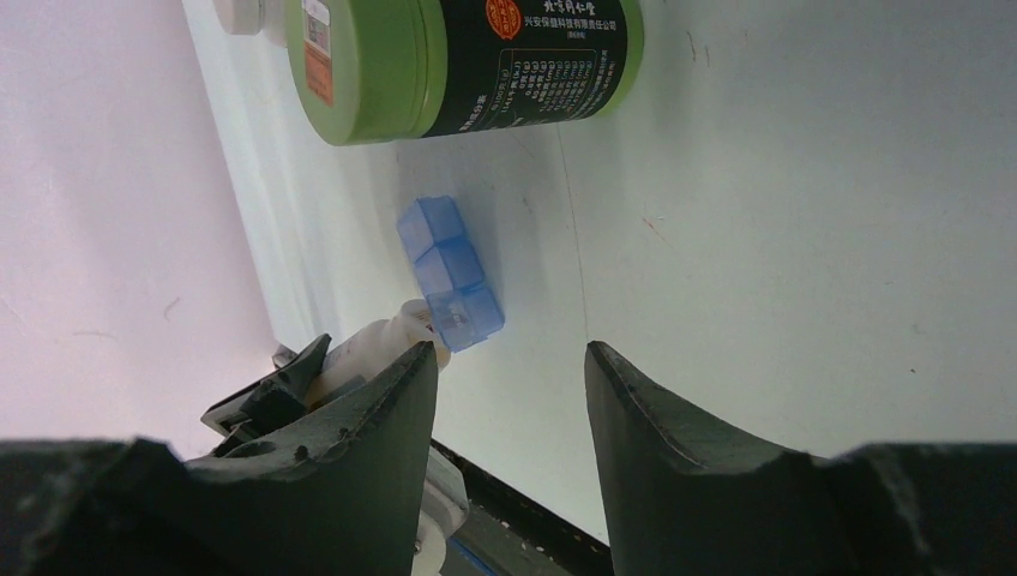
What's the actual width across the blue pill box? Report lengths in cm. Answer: 4.0
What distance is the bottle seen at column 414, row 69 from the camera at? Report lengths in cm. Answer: 12.9
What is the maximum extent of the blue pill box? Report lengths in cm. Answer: 8.5
